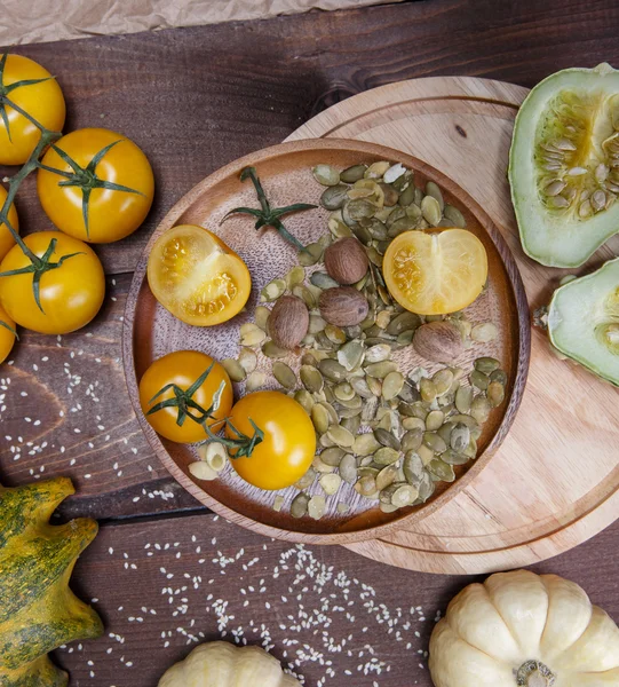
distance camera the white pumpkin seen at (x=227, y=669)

50.3cm

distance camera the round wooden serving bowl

48.7cm

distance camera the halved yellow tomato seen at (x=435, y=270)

45.1cm

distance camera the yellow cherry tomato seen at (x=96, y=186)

45.6cm

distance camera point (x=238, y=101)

50.9cm

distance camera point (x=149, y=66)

51.2cm

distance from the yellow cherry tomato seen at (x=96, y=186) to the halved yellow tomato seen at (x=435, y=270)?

16.0cm

